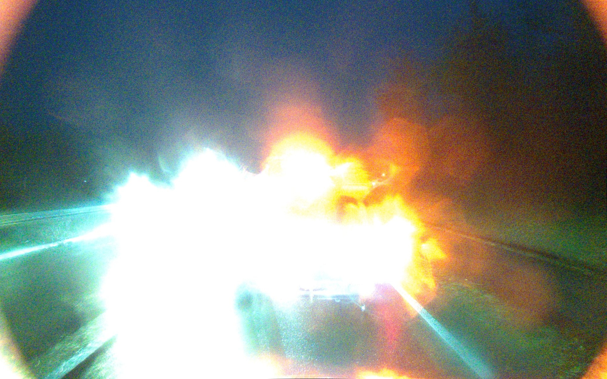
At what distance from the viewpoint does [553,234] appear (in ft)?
46.3

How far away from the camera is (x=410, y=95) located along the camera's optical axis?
122ft

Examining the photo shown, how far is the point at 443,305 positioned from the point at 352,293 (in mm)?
2222

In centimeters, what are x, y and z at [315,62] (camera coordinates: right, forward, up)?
(7, 522, 121)

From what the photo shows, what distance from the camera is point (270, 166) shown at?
5443 millimetres

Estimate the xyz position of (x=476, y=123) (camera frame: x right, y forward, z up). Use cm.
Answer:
(807, 2455, 286)

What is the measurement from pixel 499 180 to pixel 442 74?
696 centimetres

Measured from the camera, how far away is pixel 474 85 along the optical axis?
79.8ft

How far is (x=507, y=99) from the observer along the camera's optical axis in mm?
23675

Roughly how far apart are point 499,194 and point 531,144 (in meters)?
3.01

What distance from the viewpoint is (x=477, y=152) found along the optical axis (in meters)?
25.1

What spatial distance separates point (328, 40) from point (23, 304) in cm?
493

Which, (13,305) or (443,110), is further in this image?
(443,110)

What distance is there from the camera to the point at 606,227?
12671 mm

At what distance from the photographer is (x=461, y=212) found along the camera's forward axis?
2307 centimetres

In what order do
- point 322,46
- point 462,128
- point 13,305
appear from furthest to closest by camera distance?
point 462,128 → point 13,305 → point 322,46

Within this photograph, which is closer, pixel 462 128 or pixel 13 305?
pixel 13 305

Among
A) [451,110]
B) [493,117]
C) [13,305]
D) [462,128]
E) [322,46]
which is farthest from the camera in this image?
[451,110]

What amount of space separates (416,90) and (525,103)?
1609cm

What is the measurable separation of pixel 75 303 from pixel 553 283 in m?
6.70

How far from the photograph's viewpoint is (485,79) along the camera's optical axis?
2515 cm

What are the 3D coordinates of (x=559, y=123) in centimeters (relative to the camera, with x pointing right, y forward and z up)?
(820, 1669, 195)

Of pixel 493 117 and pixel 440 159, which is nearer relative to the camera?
pixel 493 117
